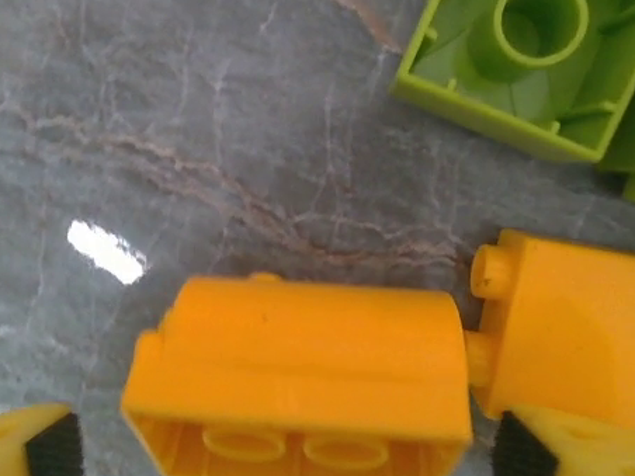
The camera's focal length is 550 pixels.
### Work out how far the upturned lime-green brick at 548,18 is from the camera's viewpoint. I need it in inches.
3.5 inches.

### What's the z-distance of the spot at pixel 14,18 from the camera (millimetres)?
104 millimetres.

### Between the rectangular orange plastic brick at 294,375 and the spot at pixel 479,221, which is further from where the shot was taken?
The spot at pixel 479,221.

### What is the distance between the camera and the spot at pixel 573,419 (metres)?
0.087 metres.

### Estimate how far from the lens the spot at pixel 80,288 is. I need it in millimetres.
110 millimetres.

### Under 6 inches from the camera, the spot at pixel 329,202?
Yes.

